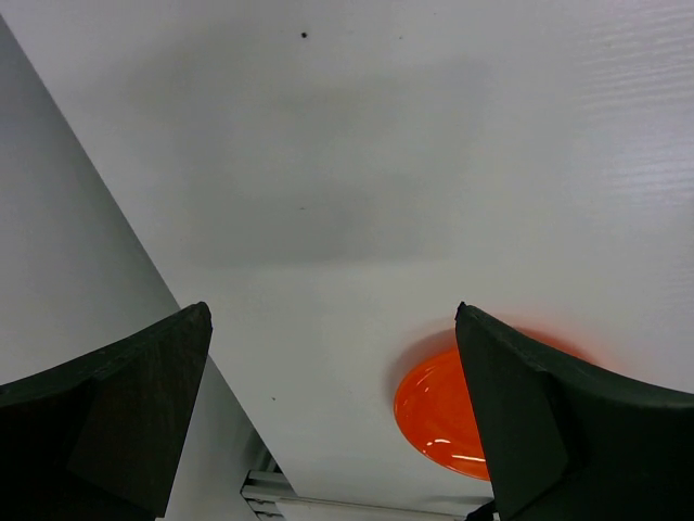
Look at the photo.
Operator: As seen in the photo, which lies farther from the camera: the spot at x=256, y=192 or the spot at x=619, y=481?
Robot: spot at x=256, y=192
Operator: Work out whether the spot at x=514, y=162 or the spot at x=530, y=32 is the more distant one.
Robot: spot at x=514, y=162
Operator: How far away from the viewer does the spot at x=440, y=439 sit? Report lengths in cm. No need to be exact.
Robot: 32
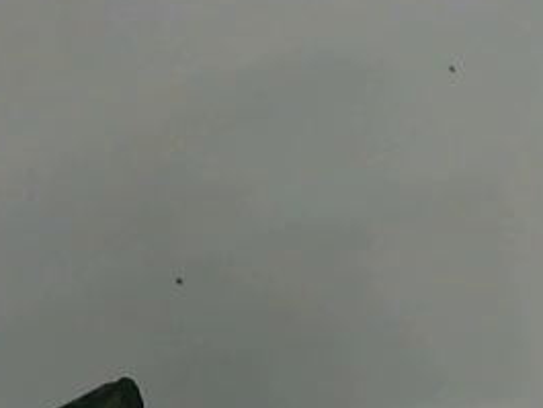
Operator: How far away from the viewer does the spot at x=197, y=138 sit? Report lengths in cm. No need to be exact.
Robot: 36
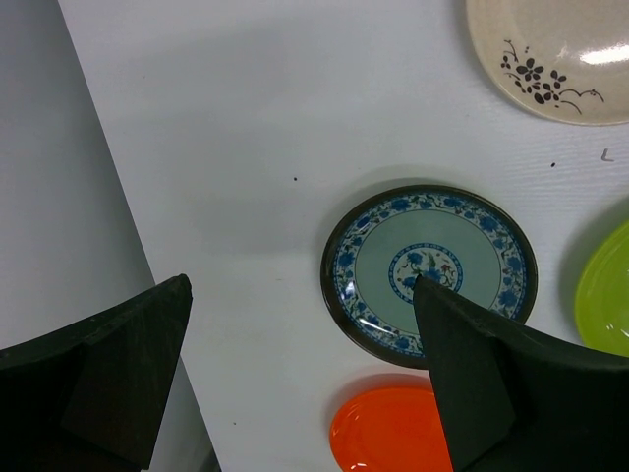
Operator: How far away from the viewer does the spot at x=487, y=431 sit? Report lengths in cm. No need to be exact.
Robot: 9
